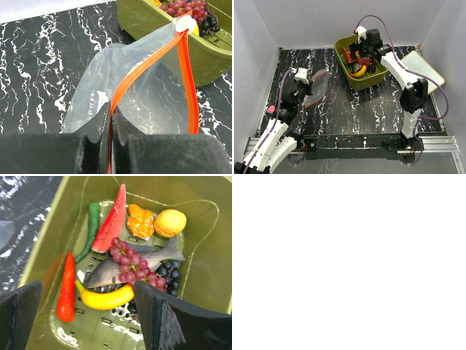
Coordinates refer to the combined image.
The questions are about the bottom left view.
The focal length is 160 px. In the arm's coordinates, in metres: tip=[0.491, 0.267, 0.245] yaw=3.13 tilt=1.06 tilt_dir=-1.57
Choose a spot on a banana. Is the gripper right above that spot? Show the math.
Banana: at (105, 299)
Spot straight below the gripper: (92, 288)
Gap right in the image ≈ 0.026 m
Gap up in the image ≈ -0.023 m
Image right, in the arm's axes = (cos(yaw), sin(yaw)) = (cos(3.13), sin(3.13)) = (-1.000, 0.012)
Image up, in the arm's axes = (-sin(yaw), cos(yaw)) = (-0.012, -1.000)
Move = gap right * image right + gap up * image up = 0.026 * (-1.000, 0.012) + (-0.023) * (-0.012, -1.000) = (-0.026, 0.023) m
Goal = tip + move = (0.491, 0.267) + (-0.026, 0.023) = (0.465, 0.290) m
Length of the move = sqrt((-0.026)^2 + 0.023^2) = 0.035 m
Lined up (within 0.02 m)? 0.035 >= 0.02, so no
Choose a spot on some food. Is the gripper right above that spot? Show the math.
Food: at (123, 260)
Spot straight below the gripper: (92, 288)
Gap right in the image ≈ 0.058 m
Gap up in the image ≈ 0.049 m
Image right, in the arm's axes = (cos(yaw), sin(yaw)) = (cos(3.13), sin(3.13)) = (-1.000, 0.012)
Image up, in the arm's axes = (-sin(yaw), cos(yaw)) = (-0.012, -1.000)
Move = gap right * image right + gap up * image up = 0.058 * (-1.000, 0.012) + 0.049 * (-0.012, -1.000) = (-0.059, -0.048) m
Goal = tip + move = (0.491, 0.267) + (-0.059, -0.048) = (0.432, 0.219) m
Length of the move = sqrt((-0.059)^2 + (-0.048)^2) = 0.076 m
Lined up (within 0.02 m)? 0.076 >= 0.02, so no
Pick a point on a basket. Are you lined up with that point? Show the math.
Basket: at (218, 248)
Spot straight below the gripper: (92, 288)
Gap right in the image ≈ 0.210 m
Gap up in the image ≈ 0.059 m
Image right, in the arm's axes = (cos(yaw), sin(yaw)) = (cos(3.13), sin(3.13)) = (-1.000, 0.012)
Image up, in the arm's axes = (-sin(yaw), cos(yaw)) = (-0.012, -1.000)
Move = gap right * image right + gap up * image up = 0.210 * (-1.000, 0.012) + 0.059 * (-0.012, -1.000) = (-0.211, -0.056) m
Goal = tip + move = (0.491, 0.267) + (-0.211, -0.056) = (0.280, 0.211) m
Length of the move = sqrt((-0.211)^2 + (-0.056)^2) = 0.218 m
Lined up (within 0.02 m)? 0.218 >= 0.02, so no
